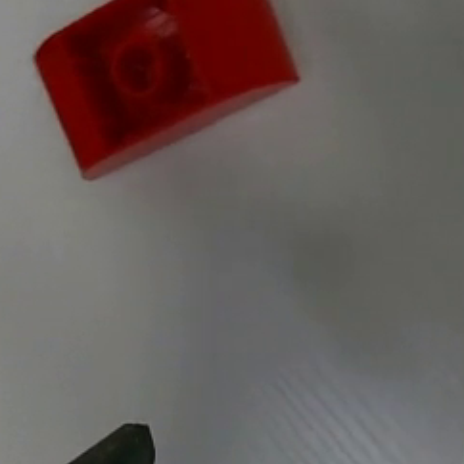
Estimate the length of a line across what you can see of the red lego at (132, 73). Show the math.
Actual size ~ 5.8 cm
Edges: (56, 111), (271, 6)
Size in the image = sqrt((271 - 56)**2 + (111 - 6)**2) = 239 px
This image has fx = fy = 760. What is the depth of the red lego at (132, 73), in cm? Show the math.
Depth = focal length * actual size / size in the image = 760 * 5.8 / 239 = 18.4 cm
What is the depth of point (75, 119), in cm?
18.1
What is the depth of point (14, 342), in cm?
22.4
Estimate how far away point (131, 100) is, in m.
0.177
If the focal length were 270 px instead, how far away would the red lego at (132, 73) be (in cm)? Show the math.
Depth = focal length * actual size / size in the image = 270 * 5.8 / 239 = 6.6 cm
